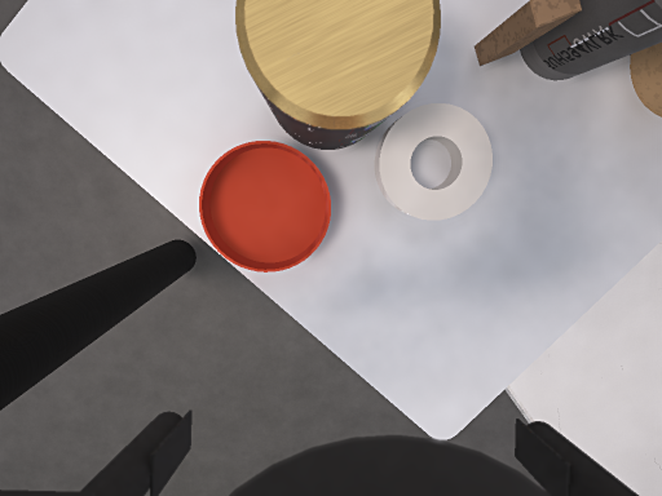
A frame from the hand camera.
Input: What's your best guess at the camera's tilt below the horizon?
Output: 80°
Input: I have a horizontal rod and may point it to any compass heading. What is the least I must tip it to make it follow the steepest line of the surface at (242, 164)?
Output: 0°
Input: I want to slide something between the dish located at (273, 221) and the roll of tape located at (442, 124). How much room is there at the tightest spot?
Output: 3.2 cm
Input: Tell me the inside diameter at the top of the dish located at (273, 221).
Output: 7.6 cm
